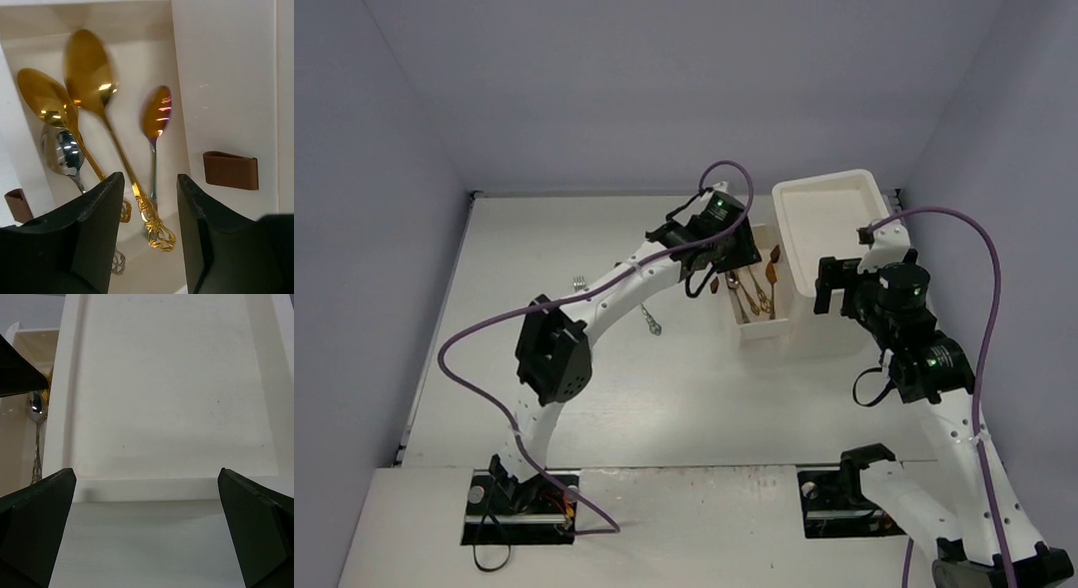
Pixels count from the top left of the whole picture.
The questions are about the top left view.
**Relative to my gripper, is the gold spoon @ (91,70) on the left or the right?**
I'm going with left.

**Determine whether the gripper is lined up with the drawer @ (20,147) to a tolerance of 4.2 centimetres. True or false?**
False

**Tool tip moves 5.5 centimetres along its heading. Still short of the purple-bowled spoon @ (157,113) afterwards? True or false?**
True

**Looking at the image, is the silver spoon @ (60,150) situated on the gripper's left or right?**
Looks like left.

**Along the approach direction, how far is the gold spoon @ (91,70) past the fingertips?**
9.4 centimetres ahead.

